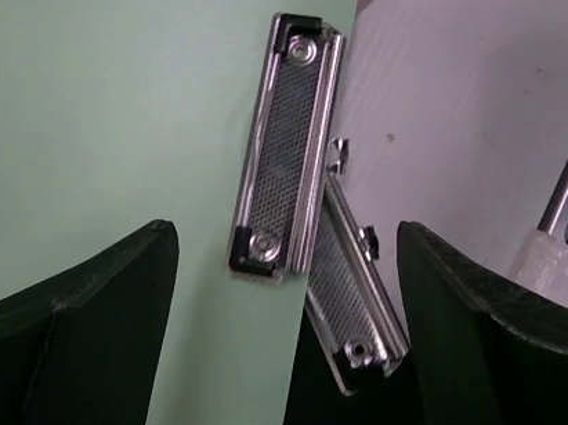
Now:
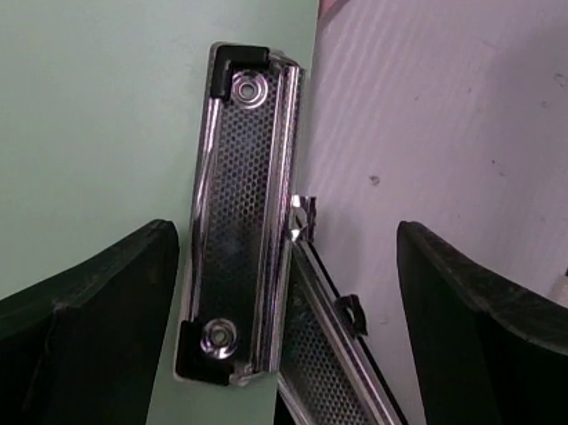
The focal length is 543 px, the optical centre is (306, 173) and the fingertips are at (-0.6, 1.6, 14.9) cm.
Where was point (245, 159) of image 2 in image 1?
[294, 104]
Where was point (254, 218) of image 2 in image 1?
[298, 151]
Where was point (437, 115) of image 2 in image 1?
[443, 91]
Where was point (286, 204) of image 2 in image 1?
[324, 143]
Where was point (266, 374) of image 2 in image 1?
[298, 276]
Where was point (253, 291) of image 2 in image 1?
[293, 209]
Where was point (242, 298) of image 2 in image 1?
[284, 214]
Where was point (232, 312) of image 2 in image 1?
[276, 224]
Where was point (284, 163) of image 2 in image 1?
[325, 110]
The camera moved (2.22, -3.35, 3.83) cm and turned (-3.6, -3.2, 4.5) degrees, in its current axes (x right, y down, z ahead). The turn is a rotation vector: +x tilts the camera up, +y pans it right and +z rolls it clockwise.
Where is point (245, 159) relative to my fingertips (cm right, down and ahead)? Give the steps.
In image 1: (294, 104)
Lens distortion: small
With the camera's turn undone = (294, 104) rotated by (3.6, 3.2, -4.5) degrees = (318, 69)
Disparity in y = 69 - 159 = -90 px
Pixels from centre = 69 - 173 = -104 px
Depth = (focal length * move down - pixels from centre * move ahead) / disparity = (543 * (-3.35) - (-104) * 3.83) / (-90) = (-1819.05 - (-398.32)) / (-90) = -1420.73 / (-90) = 15.8 cm
Right of the camera = (x - centre x) * depth / focal length = (245 - 306) * 15.8 / 543 = -1.8 cm
Down from the camera = (y - centre y) * depth / focal length = (159 - 173) * 15.8 / 543 = -0.4 cm
Offset = (right, down, depth) - fingertips = (-1.8, -0.4, 15.8) - (-0.6, 1.6, 14.9) = (-1.2, -2.0, 0.9) cm
Would closing now pinch that exact spot? no
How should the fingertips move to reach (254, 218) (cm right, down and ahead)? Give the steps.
In image 1: (298, 151)
Lens distortion: small
With the camera's turn undone = (298, 151) rotated by (3.6, 3.2, -4.5) degrees = (325, 116)
Disparity in y = 116 - 218 = -102 px
Pixels from centre = 116 - 173 = -57 px
Depth = (focal length * move down - pixels from centre * move ahead) / disparity = (543 * (-3.35) - (-57) * 3.83) / (-102) = (-1819.05 - (-218.31)) / (-102) = -1600.74 / (-102) = 15.7 cm
Right of the camera = (x - centre x) * depth / focal length = (254 - 306) * 15.7 / 543 = -1.5 cm
Down from the camera = (y - centre y) * depth / focal length = (218 - 173) * 15.7 / 543 = 1.3 cm
Offset = (right, down, depth) - fingertips = (-1.5, 1.3, 15.7) - (-0.6, 1.6, 14.9) = (-0.9, -0.3, 0.8) cm
Would closing now pinch that exact spot? maybe
